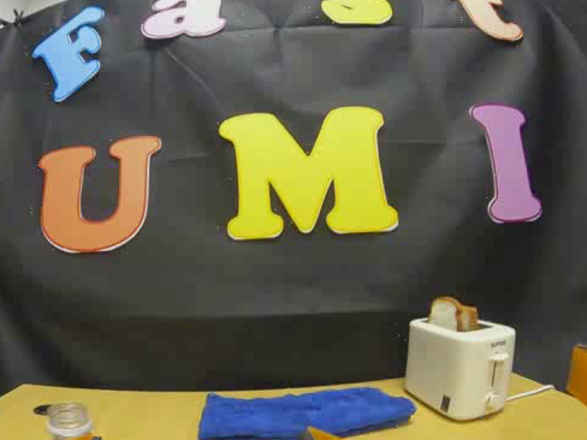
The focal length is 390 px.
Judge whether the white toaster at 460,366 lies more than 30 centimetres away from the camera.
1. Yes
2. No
1. Yes

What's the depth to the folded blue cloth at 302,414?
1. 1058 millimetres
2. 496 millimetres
2. 496 millimetres

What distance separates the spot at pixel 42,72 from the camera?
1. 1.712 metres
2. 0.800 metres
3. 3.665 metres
2. 0.800 metres

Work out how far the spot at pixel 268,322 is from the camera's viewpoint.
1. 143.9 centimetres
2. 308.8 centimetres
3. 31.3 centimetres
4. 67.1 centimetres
4. 67.1 centimetres

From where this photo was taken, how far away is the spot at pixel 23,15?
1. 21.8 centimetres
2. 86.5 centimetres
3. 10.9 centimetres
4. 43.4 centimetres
2. 86.5 centimetres

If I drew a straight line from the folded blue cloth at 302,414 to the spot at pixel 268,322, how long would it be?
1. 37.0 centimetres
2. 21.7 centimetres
2. 21.7 centimetres

